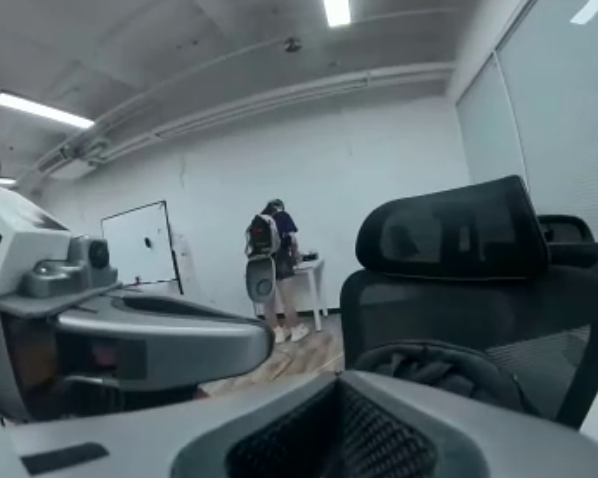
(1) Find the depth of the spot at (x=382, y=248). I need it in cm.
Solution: 50.3 cm
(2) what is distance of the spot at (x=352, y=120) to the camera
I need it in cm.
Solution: 308.7 cm
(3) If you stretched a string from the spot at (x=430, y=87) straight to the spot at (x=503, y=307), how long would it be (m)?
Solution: 3.495 m
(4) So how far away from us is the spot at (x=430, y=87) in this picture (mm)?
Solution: 2812 mm
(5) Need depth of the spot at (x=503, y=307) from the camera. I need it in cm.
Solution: 31.4 cm
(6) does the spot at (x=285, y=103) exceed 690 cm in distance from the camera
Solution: nope
